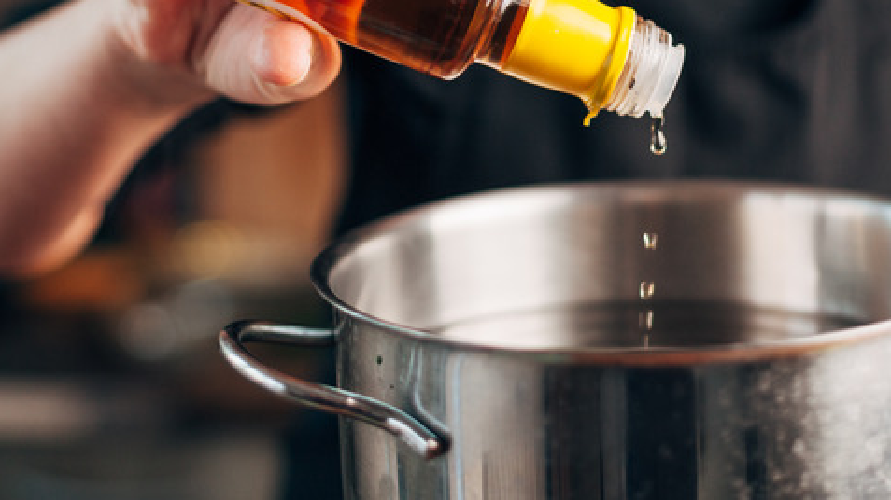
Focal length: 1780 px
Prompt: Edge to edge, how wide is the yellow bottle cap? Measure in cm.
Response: 3 centimeters.

